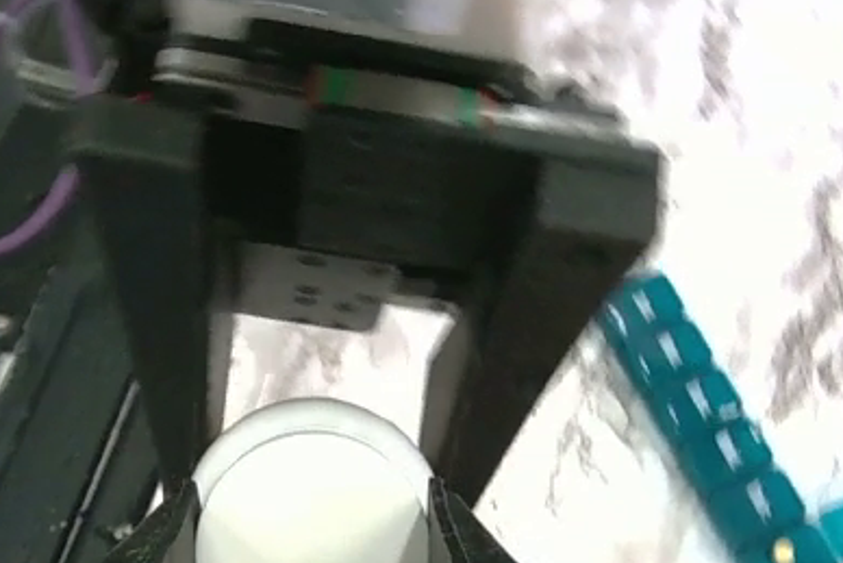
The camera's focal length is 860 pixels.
1. What's the spacing between the jaw tips and the white cap located at [313, 485]? Measure in cm. A rough figure will do. Tell me briefly.
Something like 1cm.
